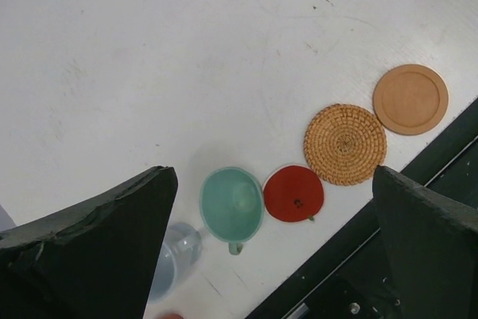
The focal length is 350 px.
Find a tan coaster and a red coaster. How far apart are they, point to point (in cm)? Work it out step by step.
Tan coaster: at (410, 99), depth ≈ 43.7 cm
Red coaster: at (293, 193), depth ≈ 47.6 cm
Offset across the image ≈ 19.3 cm
Depth offset = 47.6 − 43.7 = 3.9 cm
Distance = √(offset across the image² + depth offset²) = √(19.3² + 3.9²) = 19.7 cm
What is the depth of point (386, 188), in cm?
13.0
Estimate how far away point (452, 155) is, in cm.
43.7
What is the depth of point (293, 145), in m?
0.478
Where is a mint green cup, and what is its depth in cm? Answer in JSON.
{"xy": [231, 204], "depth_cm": 48.7}
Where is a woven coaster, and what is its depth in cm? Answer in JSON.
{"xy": [345, 144], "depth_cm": 45.6}
